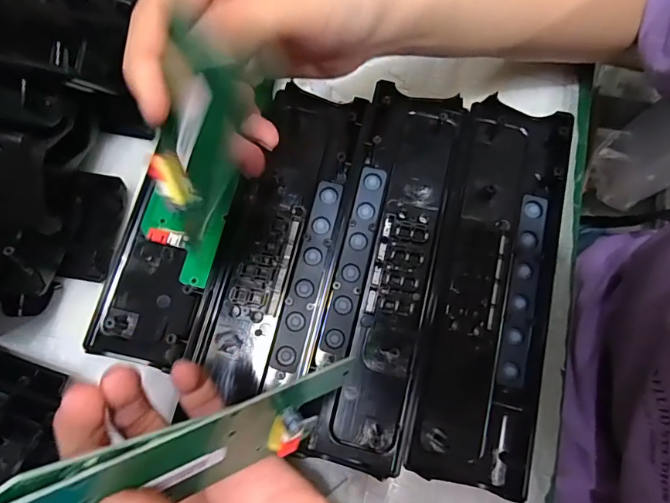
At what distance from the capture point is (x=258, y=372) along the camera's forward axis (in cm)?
27.3

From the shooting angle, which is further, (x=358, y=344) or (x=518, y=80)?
(x=518, y=80)

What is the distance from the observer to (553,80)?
0.334 metres

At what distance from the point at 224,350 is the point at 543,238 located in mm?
221

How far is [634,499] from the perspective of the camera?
0.861 ft

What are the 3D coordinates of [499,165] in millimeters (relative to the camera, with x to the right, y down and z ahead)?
(116, -60, 310)

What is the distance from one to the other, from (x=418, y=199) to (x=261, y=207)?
0.352 feet

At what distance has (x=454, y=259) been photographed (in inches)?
11.52

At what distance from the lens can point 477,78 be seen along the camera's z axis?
33.2cm

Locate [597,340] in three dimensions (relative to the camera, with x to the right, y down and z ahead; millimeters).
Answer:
(218, 74, 363)

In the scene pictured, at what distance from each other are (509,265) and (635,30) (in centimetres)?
16.8

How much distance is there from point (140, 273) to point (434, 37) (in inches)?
8.97

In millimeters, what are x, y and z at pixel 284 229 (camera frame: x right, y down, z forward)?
(-34, -15, 299)

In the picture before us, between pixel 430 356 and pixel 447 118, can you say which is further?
pixel 447 118

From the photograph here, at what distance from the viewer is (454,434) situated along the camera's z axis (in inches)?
10.48

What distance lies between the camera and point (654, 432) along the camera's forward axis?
0.253 meters

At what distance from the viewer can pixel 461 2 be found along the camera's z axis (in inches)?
8.80

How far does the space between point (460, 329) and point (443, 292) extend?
0.085ft

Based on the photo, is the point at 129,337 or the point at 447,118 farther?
the point at 447,118

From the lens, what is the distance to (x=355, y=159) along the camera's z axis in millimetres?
305

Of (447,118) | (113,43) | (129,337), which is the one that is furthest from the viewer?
(447,118)

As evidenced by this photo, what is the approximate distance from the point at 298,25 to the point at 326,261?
156 mm

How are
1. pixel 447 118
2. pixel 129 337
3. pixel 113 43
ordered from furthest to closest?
pixel 447 118, pixel 129 337, pixel 113 43
